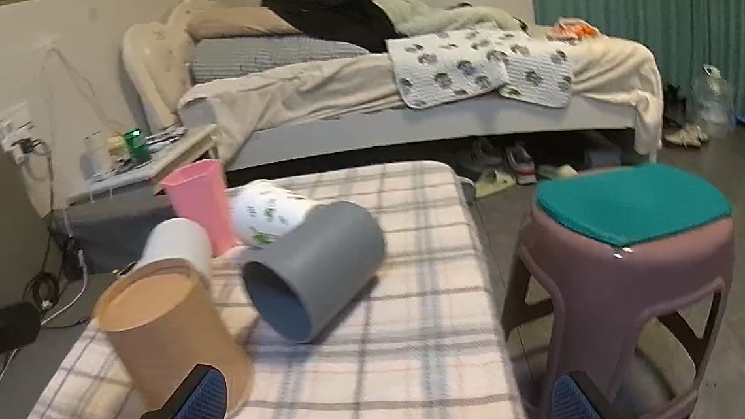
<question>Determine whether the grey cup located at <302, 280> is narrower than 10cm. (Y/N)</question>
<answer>Y.</answer>
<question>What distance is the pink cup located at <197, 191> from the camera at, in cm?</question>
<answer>Around 37.5cm.</answer>
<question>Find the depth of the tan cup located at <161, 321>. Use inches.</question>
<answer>Maybe 7.5in.</answer>
